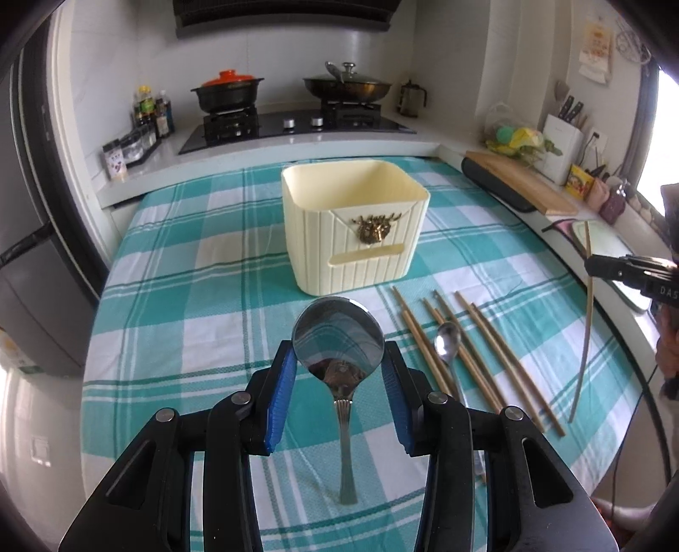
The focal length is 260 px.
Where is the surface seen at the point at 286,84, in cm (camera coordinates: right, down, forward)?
(-22.3, -85.9, 89.7)

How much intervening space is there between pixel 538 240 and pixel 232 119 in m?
0.933

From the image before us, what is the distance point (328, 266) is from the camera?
0.975ft

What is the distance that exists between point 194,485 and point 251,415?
203 millimetres

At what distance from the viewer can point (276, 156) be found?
0.596m

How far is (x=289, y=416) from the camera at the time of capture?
0.740 ft

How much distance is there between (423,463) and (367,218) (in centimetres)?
25.2

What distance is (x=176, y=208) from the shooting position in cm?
47.5

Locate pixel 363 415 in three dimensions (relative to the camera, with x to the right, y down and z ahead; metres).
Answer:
(0.026, 0.130, 0.231)

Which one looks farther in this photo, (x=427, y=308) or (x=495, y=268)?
(x=495, y=268)

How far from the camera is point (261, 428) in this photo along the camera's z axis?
66 millimetres

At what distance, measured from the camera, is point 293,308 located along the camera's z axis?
0.316 m

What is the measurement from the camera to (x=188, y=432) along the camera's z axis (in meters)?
0.062

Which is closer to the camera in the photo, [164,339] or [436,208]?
[164,339]

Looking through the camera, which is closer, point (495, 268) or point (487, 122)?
point (495, 268)

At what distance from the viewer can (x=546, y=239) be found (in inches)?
17.39

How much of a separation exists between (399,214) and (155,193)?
1.950ft
